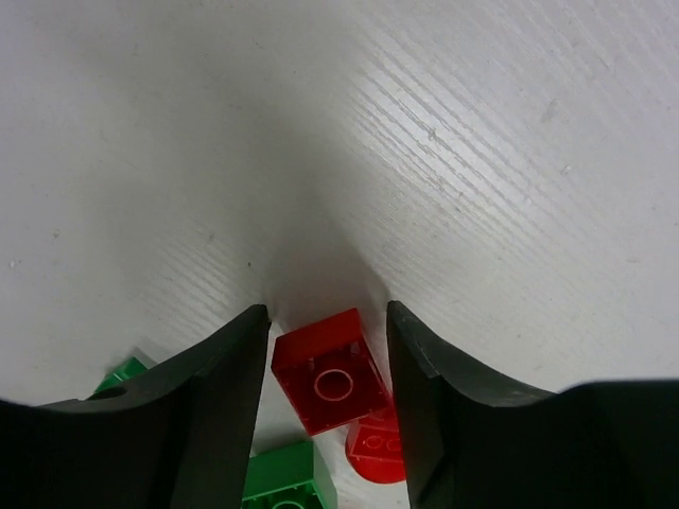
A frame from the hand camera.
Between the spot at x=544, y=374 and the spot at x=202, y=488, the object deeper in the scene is the spot at x=544, y=374.
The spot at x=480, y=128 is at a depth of 13.3 centimetres.
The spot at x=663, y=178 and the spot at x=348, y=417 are 13.5 centimetres apart.
